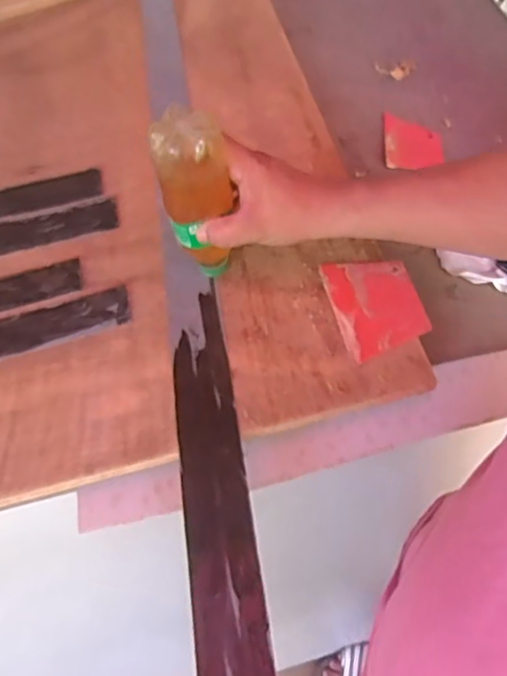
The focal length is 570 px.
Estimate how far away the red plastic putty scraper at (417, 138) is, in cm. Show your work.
Opposite edges: (383, 144), (443, 144)
Actual size ~ 8.0 cm
Apparent size = 443 - 383 = 60 px
Distance from the camera = focal length * actual size / apparent size = 570 * 8.0 / 60 = 76.0 cm
